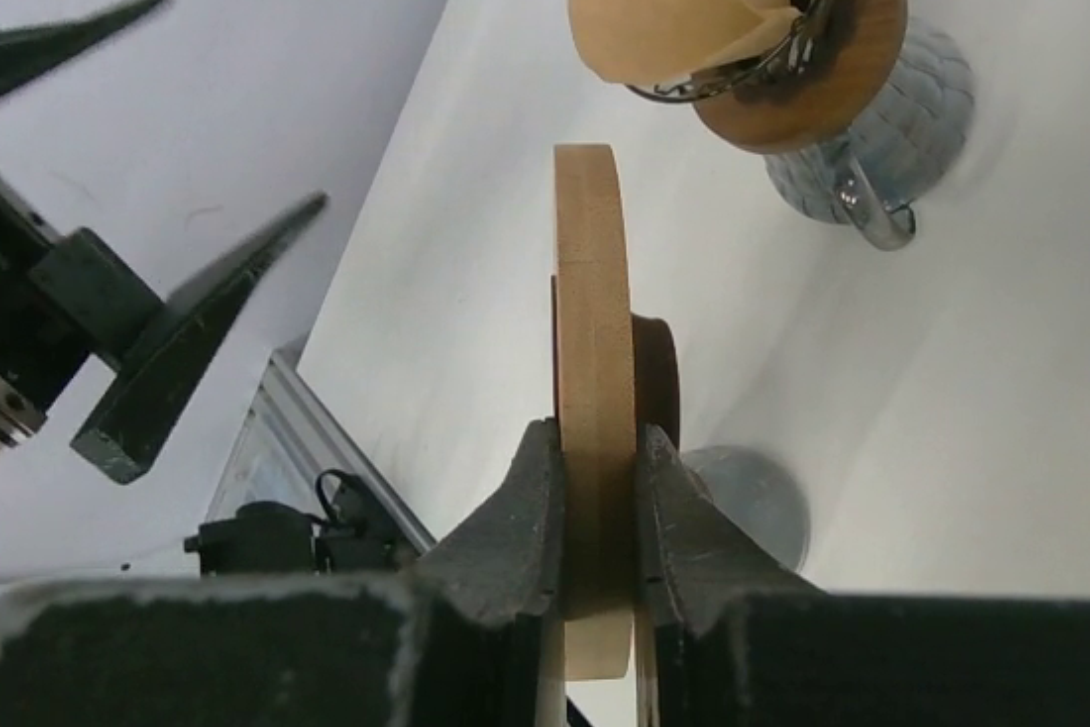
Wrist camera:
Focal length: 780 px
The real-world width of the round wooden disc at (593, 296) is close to 1.3cm.
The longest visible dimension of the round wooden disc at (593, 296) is 9.8cm.
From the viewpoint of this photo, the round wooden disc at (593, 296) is 13.4cm away.
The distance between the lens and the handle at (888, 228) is 34.5cm.
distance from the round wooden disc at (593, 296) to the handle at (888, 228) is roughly 25.0cm
